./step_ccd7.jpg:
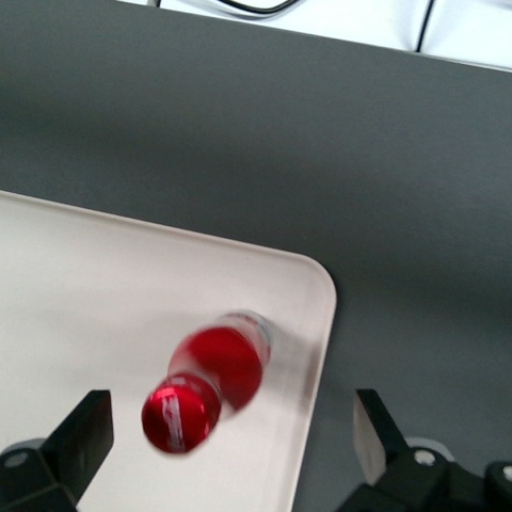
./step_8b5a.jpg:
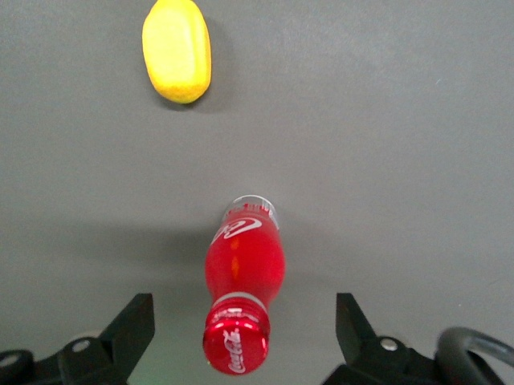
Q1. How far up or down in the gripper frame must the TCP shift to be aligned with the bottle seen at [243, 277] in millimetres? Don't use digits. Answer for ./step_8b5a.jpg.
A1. Thirteen millimetres up

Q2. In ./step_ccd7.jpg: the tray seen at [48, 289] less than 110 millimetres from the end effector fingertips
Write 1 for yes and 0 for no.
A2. 0

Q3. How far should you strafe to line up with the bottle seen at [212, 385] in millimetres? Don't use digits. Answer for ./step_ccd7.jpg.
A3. Eight millimetres left

